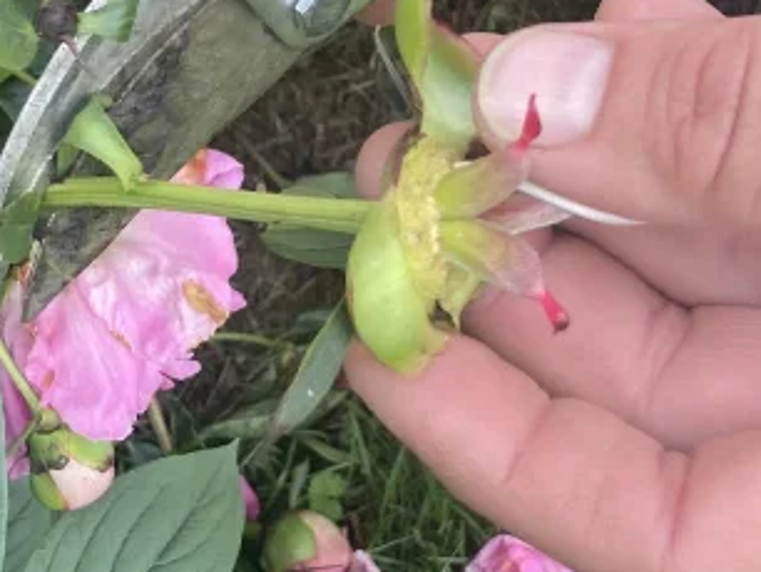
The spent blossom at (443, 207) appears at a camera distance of 29.4 cm.
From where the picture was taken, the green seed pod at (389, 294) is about 28.9 cm away.
